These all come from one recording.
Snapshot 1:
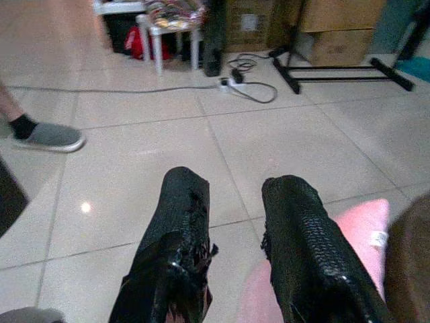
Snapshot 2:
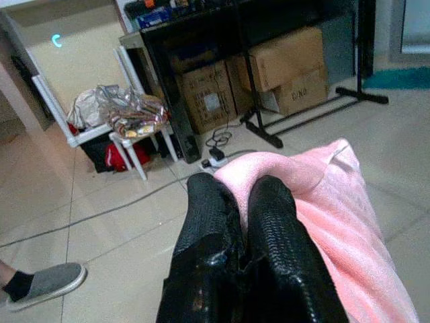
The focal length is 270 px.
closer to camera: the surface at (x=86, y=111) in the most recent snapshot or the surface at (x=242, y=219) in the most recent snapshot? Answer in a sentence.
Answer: Between the surface at (x=86, y=111) in the most recent snapshot and the surface at (x=242, y=219) in the most recent snapshot, the lens is nearest to the surface at (x=242, y=219) in the most recent snapshot.
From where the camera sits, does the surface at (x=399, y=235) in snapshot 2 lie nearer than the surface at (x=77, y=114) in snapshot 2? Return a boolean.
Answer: true
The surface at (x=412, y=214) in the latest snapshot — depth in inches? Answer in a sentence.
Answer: The surface at (x=412, y=214) in the latest snapshot lies at roughly 31.8 inches from the camera.
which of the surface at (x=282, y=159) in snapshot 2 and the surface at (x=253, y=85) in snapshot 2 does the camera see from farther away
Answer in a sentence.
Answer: Of the surface at (x=282, y=159) in snapshot 2 and the surface at (x=253, y=85) in snapshot 2, the one farther from the camera is the surface at (x=253, y=85) in snapshot 2.
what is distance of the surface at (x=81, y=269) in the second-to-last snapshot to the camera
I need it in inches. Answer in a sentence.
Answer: Seen from the camera, the surface at (x=81, y=269) in the second-to-last snapshot lies at a depth of 27.0 inches.
